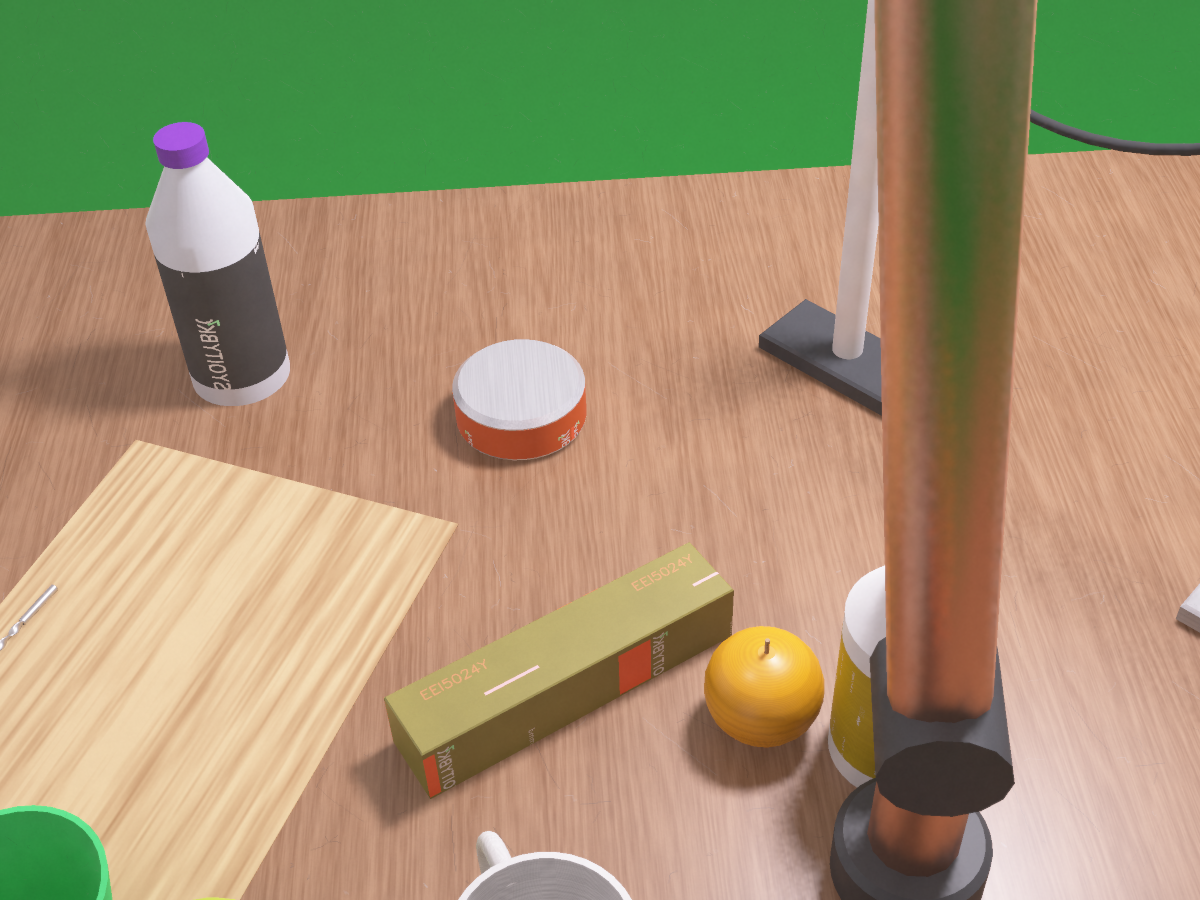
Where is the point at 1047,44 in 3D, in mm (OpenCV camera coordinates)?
(770, -698, 2615)

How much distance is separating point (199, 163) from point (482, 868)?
45.3 cm

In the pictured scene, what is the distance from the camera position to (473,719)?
0.776 m

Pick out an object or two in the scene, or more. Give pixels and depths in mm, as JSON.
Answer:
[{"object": "bottle", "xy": [214, 274], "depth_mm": 934}, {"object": "box", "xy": [559, 668], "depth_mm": 798}]

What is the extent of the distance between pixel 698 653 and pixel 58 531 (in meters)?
0.402

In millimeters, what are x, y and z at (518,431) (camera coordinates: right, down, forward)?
(-51, -11, 943)

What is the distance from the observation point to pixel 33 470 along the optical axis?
973mm

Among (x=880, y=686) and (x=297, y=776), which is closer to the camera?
(x=880, y=686)

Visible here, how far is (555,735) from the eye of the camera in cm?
81.8

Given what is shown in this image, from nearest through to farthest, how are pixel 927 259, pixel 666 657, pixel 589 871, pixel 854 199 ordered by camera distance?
1. pixel 927 259
2. pixel 589 871
3. pixel 666 657
4. pixel 854 199

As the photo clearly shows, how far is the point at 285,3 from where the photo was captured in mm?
2796

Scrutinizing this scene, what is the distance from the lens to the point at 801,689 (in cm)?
77.4

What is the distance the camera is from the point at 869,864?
0.719 meters

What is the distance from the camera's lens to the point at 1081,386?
99.9 centimetres

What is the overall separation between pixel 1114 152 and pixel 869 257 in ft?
1.164

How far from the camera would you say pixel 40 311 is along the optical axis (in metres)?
1.087

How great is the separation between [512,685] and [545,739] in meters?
0.045
